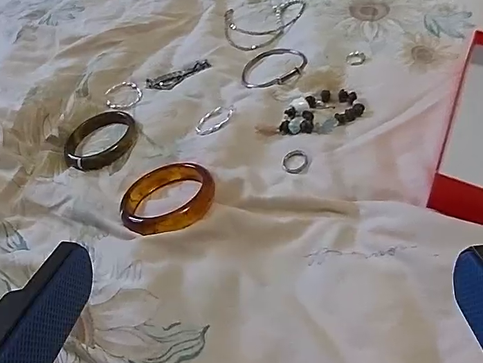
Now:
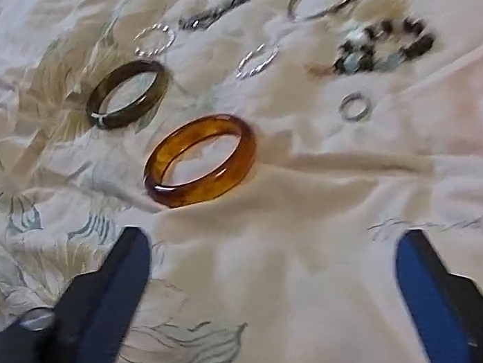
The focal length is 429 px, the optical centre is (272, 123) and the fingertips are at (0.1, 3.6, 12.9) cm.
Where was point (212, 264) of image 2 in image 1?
[180, 280]
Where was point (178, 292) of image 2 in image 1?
[154, 299]
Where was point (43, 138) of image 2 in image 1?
[24, 174]
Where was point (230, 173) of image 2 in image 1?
[193, 210]
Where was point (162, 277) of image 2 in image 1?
[141, 287]
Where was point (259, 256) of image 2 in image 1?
[217, 274]
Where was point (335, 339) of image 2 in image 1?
[281, 337]
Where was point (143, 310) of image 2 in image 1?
[125, 313]
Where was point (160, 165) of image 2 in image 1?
[132, 202]
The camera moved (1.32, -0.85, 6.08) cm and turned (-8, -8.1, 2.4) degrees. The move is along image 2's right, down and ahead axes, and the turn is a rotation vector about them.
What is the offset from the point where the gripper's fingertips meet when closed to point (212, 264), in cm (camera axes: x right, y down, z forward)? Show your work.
Same point in image 1: (180, 280)
Lens distortion: too large to triangulate
Depth ≈ 20.7 cm
Right of the camera ≈ -3.0 cm
Down from the camera ≈ 7.1 cm
From the fingertips = (right, down, depth) - fingertips = (-3.0, 7.1, 20.7) - (0.1, 3.6, 12.9) = (-3.1, 3.5, 7.8) cm
Would closing now pinch that exact spot? no
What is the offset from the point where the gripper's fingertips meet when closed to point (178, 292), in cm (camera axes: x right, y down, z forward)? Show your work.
Same point in image 1: (154, 299)
Lens distortion: too large to triangulate
Depth ≈ 19.2 cm
Right of the camera ≈ -4.6 cm
Down from the camera ≈ 8.2 cm
From the fingertips = (right, down, depth) - fingertips = (-4.6, 8.2, 19.2) - (0.1, 3.6, 12.9) = (-4.7, 4.6, 6.3) cm
Would closing now pinch that exact spot? no
